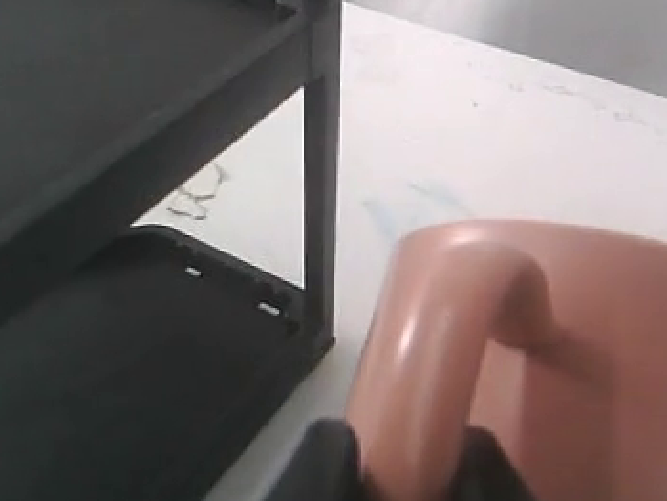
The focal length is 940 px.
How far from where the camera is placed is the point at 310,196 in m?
0.379

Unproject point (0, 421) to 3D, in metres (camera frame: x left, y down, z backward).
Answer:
(0.134, 0.069, -0.395)

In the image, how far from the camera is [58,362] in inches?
16.49

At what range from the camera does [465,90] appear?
61.1cm

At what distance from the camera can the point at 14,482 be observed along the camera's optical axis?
37.4cm

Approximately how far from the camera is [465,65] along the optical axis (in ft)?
2.073

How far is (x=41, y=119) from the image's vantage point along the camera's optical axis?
0.909 ft

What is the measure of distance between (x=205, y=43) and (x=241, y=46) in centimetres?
1.2

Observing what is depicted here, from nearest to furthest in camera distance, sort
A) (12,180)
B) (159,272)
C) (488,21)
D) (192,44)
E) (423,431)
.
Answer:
(423,431) → (12,180) → (192,44) → (159,272) → (488,21)

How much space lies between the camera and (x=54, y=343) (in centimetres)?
42.7

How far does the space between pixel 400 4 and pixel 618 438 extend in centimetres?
68.9

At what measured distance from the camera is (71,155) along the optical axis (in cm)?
26.4

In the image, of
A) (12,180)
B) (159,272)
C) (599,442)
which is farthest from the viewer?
(159,272)

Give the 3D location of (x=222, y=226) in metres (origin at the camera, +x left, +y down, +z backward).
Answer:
(0.059, -0.013, -0.509)

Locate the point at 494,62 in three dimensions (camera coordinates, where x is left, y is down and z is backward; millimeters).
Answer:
(-110, -129, -636)

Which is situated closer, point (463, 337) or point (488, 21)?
point (463, 337)

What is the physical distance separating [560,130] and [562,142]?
0.012 metres

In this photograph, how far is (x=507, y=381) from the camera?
0.138 metres

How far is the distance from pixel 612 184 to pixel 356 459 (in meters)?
0.469

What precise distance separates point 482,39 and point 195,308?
40.9 centimetres

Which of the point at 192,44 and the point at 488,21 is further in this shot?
the point at 488,21

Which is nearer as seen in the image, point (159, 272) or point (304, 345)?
point (304, 345)

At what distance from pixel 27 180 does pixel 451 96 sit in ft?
1.286
